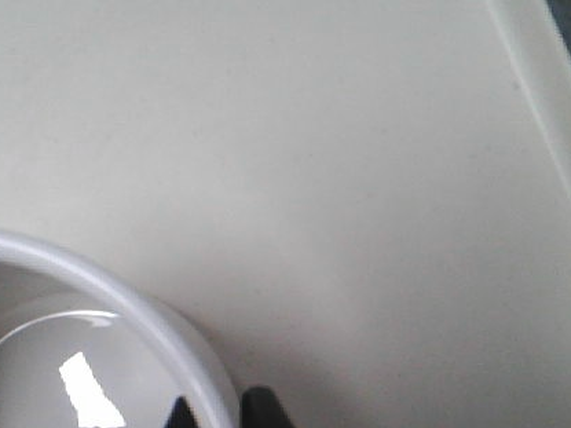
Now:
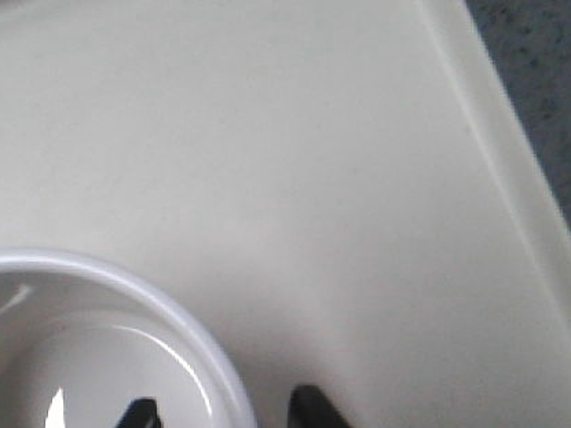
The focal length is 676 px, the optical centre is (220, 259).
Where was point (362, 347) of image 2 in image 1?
[386, 336]
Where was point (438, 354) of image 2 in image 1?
[474, 346]
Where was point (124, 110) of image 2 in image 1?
[115, 56]
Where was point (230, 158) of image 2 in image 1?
[237, 115]
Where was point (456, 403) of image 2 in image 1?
[493, 404]
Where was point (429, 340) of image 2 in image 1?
[464, 330]
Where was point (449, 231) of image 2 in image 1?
[490, 204]
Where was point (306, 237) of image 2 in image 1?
[323, 208]
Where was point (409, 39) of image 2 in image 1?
out of view
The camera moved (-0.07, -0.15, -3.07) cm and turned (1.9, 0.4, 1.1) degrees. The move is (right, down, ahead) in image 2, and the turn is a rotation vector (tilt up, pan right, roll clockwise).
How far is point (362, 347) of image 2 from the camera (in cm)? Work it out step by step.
Same point in image 1: (386, 336)
Lens distortion: small
Without the rotation = (386, 336) rotated by (-1.9, -0.4, -1.1) degrees = (383, 355)
Shift in x = 383 − 362 = 21 px
Pixels from centre = 383 − 220 = 163 px
Depth = (focal length × move right − pixels from centre × move ahead) / shift = (676 × (-0.07) − 163 × (-3.07)) / 21 = (-47.32 − (-500.41)) / 21 = 453.09 / 21 = 21.6 cm
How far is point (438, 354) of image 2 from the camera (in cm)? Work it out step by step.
Same point in image 1: (474, 346)
Lens distortion: small
Without the rotation = (474, 346) rotated by (-1.9, -0.4, -1.1) degrees = (472, 364)
Shift in x = 472 − 438 = 34 px
Pixels from centre = 472 − 220 = 252 px
Depth = (focal length × move right − pixels from centre × move ahead) / shift = (676 × (-0.07) − 252 × (-3.07)) / 34 = (-47.32 − (-773.64)) / 34 = 726.32 / 34 = 21.4 cm
